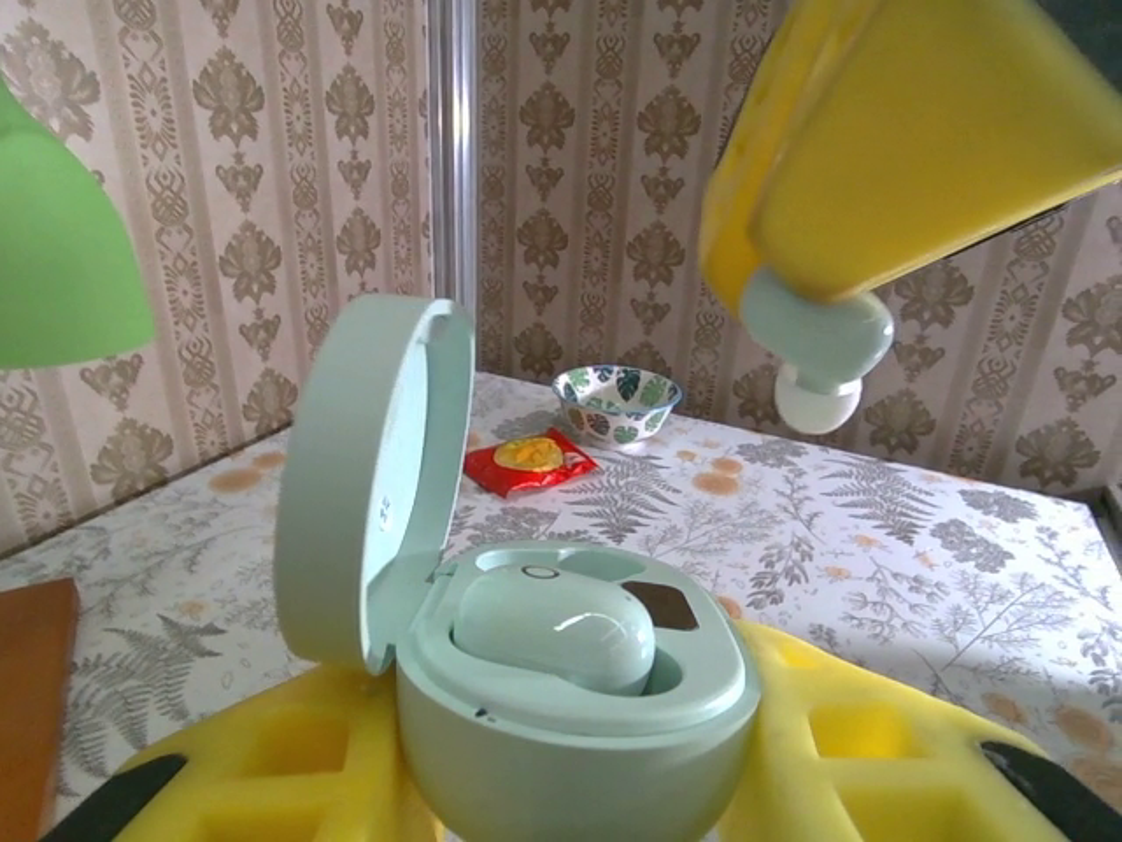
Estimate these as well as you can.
(1) What depth does the camera see the charging case at?
Options: 2 inches | 1 inch
Solution: 2 inches
(2) How far away does the earbud at [574, 627] sit from the point where this was shot?
Options: 3 inches | 2 inches | 1 inch | 4 inches
Solution: 3 inches
